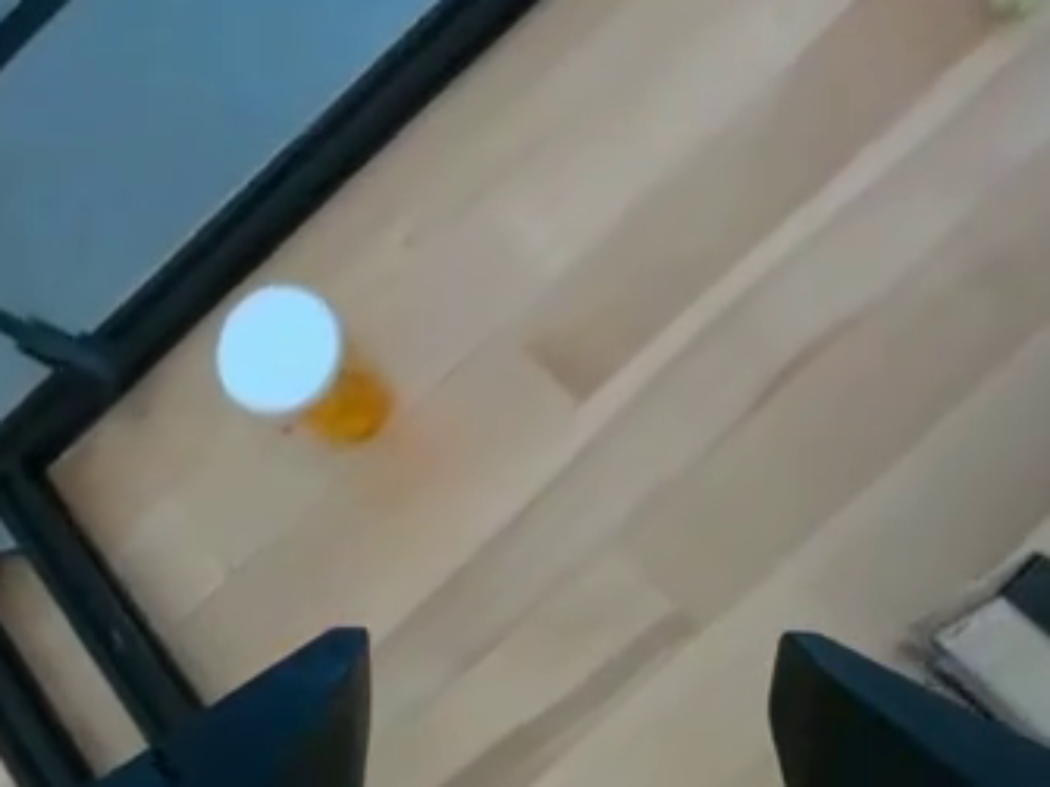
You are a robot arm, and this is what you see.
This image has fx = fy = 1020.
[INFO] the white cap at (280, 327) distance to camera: 35.3 centimetres.
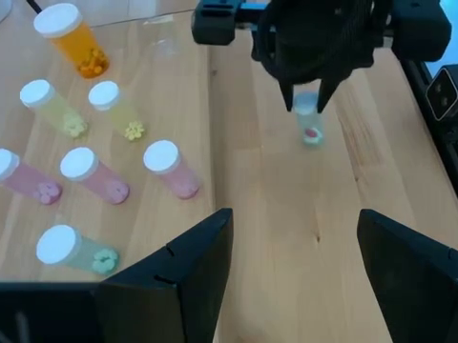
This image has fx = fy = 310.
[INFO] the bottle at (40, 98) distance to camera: 26.9 centimetres.
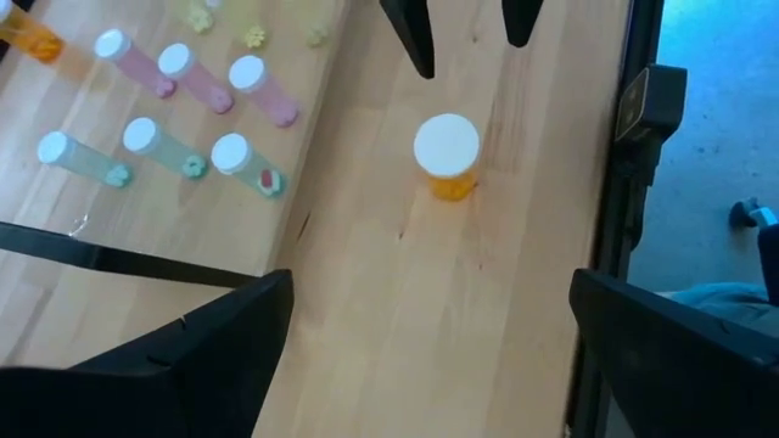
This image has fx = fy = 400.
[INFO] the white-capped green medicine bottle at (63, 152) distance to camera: 29.1 centimetres.
